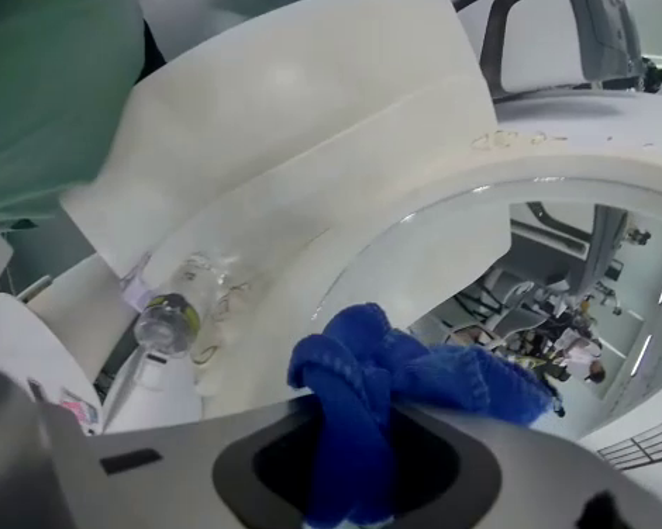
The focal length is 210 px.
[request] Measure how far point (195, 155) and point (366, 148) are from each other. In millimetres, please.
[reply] 262 millimetres
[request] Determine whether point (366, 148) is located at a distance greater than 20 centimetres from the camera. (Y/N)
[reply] Y
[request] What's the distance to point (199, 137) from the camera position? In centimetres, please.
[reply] 27.5 centimetres
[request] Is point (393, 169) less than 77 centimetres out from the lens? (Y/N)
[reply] Y
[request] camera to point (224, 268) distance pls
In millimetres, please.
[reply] 332 millimetres
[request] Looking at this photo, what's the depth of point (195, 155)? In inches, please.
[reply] 11.2 inches
